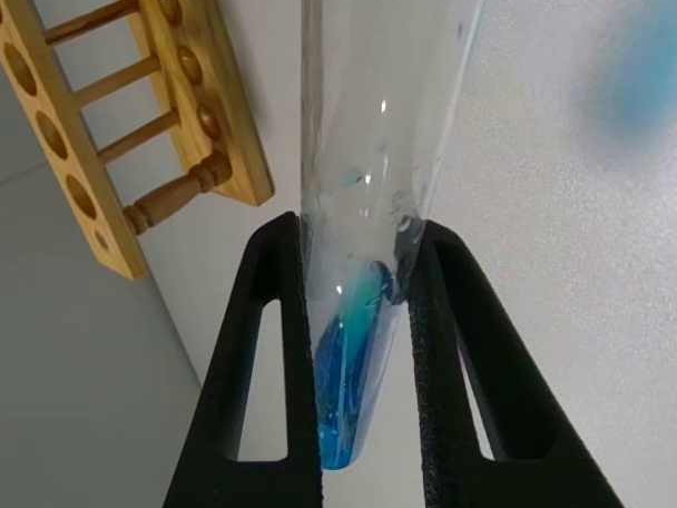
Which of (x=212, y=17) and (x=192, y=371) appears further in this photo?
(x=192, y=371)

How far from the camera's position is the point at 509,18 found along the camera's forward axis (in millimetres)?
214

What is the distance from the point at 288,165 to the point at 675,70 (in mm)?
192

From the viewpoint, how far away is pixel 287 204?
36.6cm

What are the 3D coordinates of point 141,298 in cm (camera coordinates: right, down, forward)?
(-16.9, 3.8, 60.8)

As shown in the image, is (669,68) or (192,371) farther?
(192,371)

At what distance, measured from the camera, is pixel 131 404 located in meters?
0.626

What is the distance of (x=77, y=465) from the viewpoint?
0.601 meters

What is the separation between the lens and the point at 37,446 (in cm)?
57.1

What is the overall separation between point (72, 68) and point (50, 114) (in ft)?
0.734

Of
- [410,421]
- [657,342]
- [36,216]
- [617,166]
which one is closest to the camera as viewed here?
[617,166]

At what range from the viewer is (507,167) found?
0.246 m

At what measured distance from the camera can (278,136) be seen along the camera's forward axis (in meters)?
0.338

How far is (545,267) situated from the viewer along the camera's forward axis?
258 millimetres

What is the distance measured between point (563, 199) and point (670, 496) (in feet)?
0.411

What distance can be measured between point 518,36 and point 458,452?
6.40 inches

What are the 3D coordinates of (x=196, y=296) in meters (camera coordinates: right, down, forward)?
(-0.110, 0.033, 0.548)
